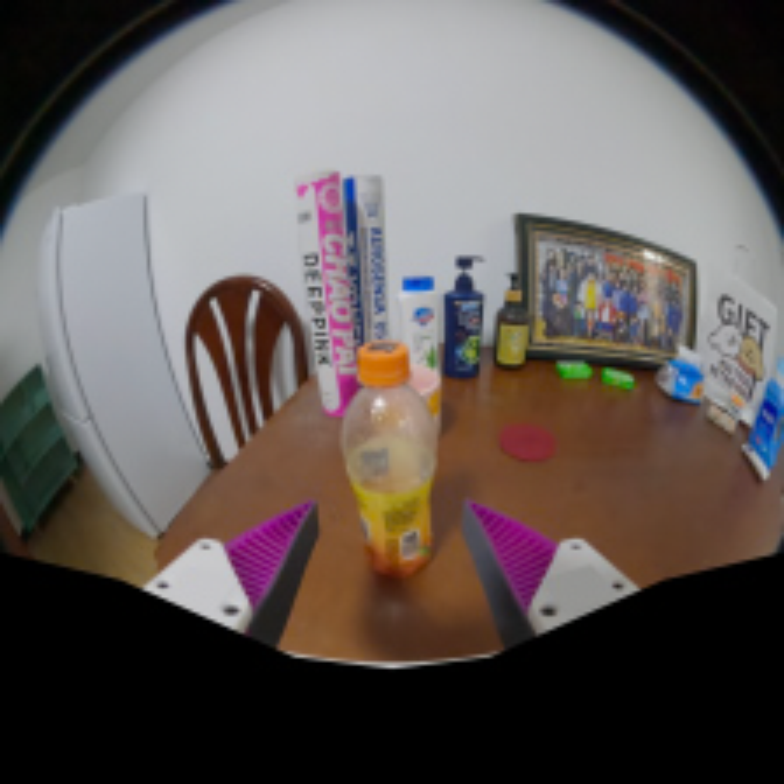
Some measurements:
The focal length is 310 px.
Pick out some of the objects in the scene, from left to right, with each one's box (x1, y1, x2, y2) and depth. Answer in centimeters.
- brown wooden chair: [186, 276, 308, 469], 77.5 cm
- plastic bottle with orange cap: [343, 340, 438, 578], 17.2 cm
- white tube with blue cap: [399, 276, 441, 371], 52.7 cm
- pink cup: [410, 364, 441, 430], 44.3 cm
- dark blue pump bottle: [444, 256, 483, 378], 54.3 cm
- red round coaster: [500, 424, 556, 462], 42.8 cm
- framed group photo: [514, 214, 696, 368], 60.5 cm
- small green object: [556, 360, 592, 378], 59.4 cm
- small green object: [602, 368, 634, 388], 55.6 cm

